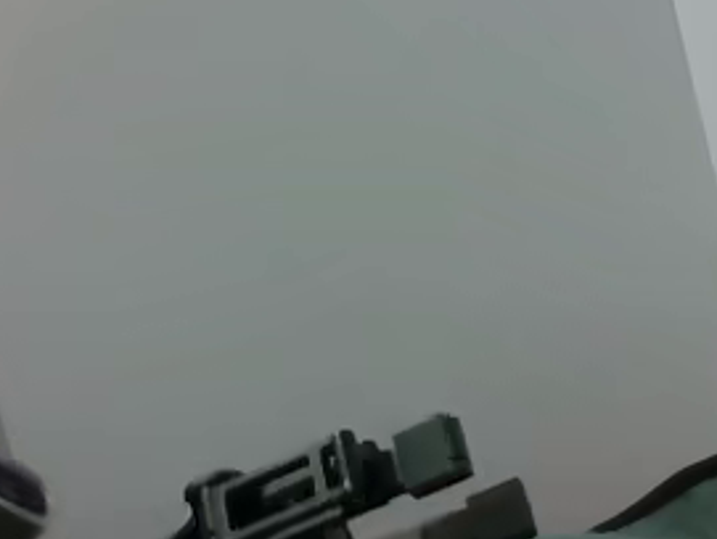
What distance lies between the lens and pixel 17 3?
2.525 ft

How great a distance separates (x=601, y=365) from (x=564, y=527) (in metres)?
0.09

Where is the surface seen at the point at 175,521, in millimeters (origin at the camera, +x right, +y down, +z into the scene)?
(-88, 121, 770)

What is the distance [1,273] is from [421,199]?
0.672ft

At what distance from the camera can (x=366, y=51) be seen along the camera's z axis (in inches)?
31.49

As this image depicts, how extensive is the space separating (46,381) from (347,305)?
14.8 cm

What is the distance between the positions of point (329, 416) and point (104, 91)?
0.19 metres

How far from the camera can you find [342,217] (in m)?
0.79

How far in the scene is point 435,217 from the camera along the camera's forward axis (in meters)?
0.80

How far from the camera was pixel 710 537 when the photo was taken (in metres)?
0.66

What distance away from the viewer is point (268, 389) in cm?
78.2

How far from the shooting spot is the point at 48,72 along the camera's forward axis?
77.0 centimetres

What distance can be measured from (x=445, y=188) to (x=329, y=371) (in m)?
0.11

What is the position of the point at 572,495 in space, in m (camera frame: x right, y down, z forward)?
(0.110, 0.116, 0.812)

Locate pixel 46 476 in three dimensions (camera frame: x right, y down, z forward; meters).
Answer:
(-0.146, 0.098, 0.760)

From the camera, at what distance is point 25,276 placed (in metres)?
0.76

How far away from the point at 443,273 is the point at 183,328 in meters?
0.13

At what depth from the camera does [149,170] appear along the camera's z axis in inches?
30.56
